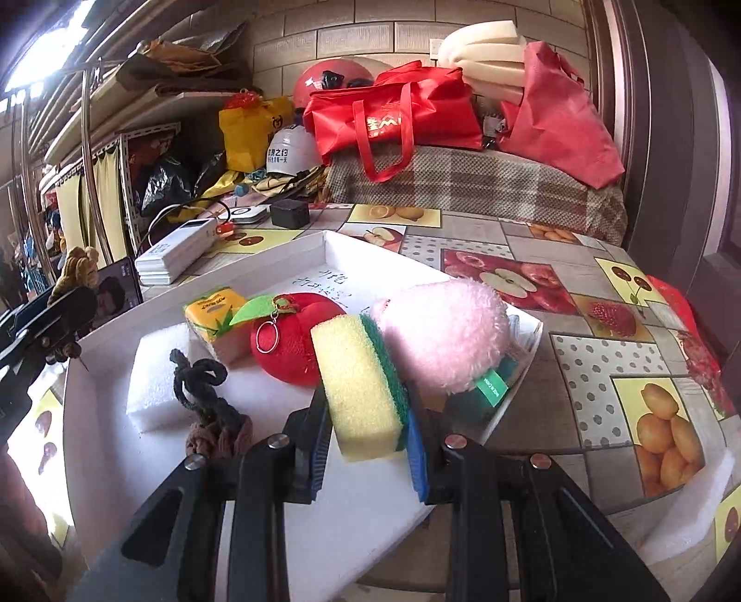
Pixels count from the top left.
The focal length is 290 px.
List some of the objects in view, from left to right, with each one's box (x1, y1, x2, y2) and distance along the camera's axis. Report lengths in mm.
- white foam block: [126, 323, 210, 433]; 138 mm
- yellow small box: [183, 287, 251, 366]; 198 mm
- yellow bag: [201, 170, 245, 199]; 747 mm
- yellow bag: [219, 96, 293, 173]; 673 mm
- red plush apple keychain: [231, 293, 345, 387]; 158 mm
- black small box: [270, 199, 310, 230]; 438 mm
- red helmet: [293, 59, 373, 108]; 557 mm
- red tote bag: [303, 61, 482, 182]; 464 mm
- pink plush toy: [371, 278, 510, 394]; 116 mm
- white foam block: [463, 75, 524, 105]; 488 mm

